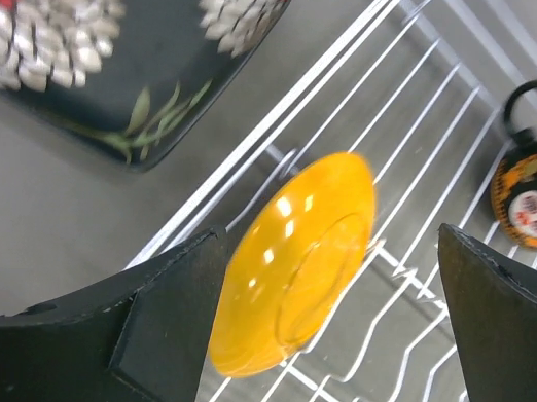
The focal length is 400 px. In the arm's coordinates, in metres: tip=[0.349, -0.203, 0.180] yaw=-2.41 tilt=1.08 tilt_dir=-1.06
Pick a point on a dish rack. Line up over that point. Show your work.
Dish rack: at (392, 95)
Spot straight below the gripper: (288, 239)
Offset right in the picture ≈ 0.125 m
Offset up in the picture ≈ 0.135 m
Picture right, in the arm's axes = (cos(yaw), sin(yaw)) = (cos(-2.41), sin(-2.41)) = (-0.744, -0.668)
Picture up, in the arm's axes = (-sin(yaw), cos(yaw)) = (0.668, -0.744)
Move = offset right × picture right + offset up × picture up = 0.125 × (-0.744, -0.668) + 0.135 × (0.668, -0.744) = (-0.003, -0.184) m
Goal = tip + move = (0.349, -0.203) + (-0.003, -0.184) = (0.346, -0.387) m
Length of the move = √((-0.003)² + (-0.184)²) = 0.184 m
Already lined up (within 0.02 m)? 0.184 ≥ 0.02, so no
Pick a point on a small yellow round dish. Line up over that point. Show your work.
Small yellow round dish: at (300, 250)
Spot straight below the gripper: (288, 239)
Offset right in the picture ≈ 0.008 m
Offset up in the picture ≈ -0.005 m
Picture right, in the arm's axes = (cos(yaw), sin(yaw)) = (cos(-2.41), sin(-2.41)) = (-0.744, -0.668)
Picture up, in the arm's axes = (-sin(yaw), cos(yaw)) = (0.668, -0.744)
Move = offset right × picture right + offset up × picture up = 0.008 × (-0.744, -0.668) + (-0.005) × (0.668, -0.744) = (-0.009, -0.002) m
Goal = tip + move = (0.349, -0.203) + (-0.009, -0.002) = (0.340, -0.205) m
Length of the move = √((-0.009)² + (-0.002)²) = 0.009 m
Already lined up (within 0.02 m)? 0.009 < 0.02, so yes
